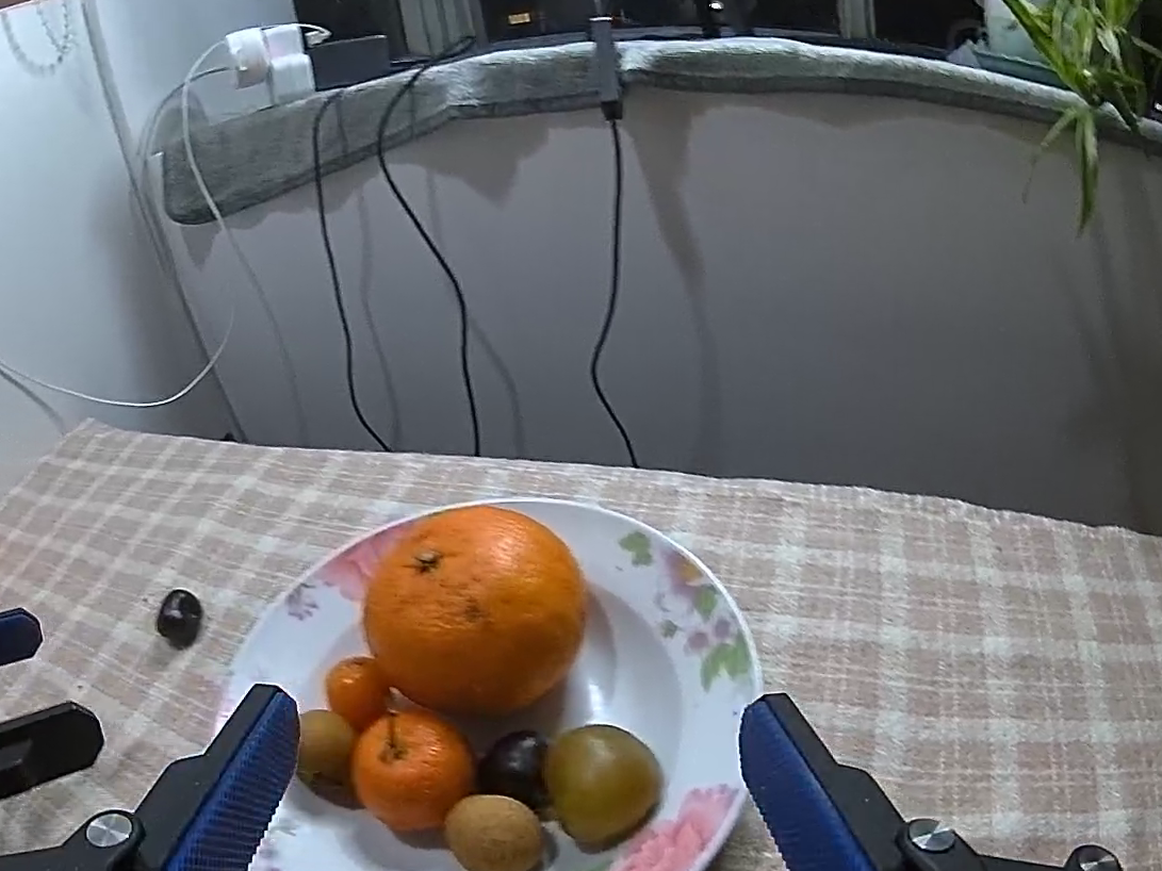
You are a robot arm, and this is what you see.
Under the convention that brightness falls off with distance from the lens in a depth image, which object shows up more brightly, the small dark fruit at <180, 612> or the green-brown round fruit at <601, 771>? The green-brown round fruit
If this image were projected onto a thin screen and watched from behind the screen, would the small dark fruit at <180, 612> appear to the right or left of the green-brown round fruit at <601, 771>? Right
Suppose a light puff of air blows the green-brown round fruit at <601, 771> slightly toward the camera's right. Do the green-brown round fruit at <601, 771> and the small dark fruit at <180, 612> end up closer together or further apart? Further apart
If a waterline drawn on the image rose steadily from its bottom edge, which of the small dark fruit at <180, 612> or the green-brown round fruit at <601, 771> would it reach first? The green-brown round fruit
